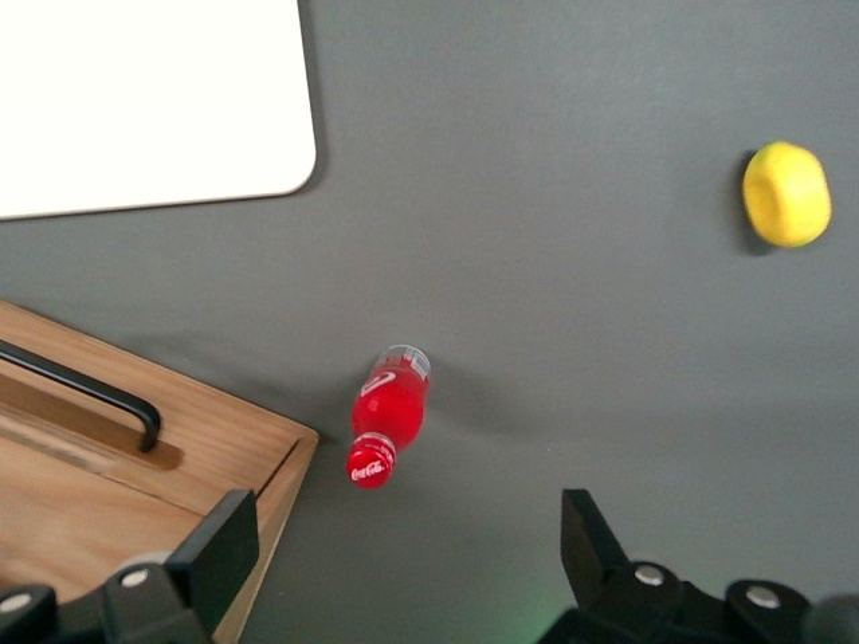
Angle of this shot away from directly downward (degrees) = 13
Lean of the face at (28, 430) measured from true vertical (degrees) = 19
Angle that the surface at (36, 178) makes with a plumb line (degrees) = 89
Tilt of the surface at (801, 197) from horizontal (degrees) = 4
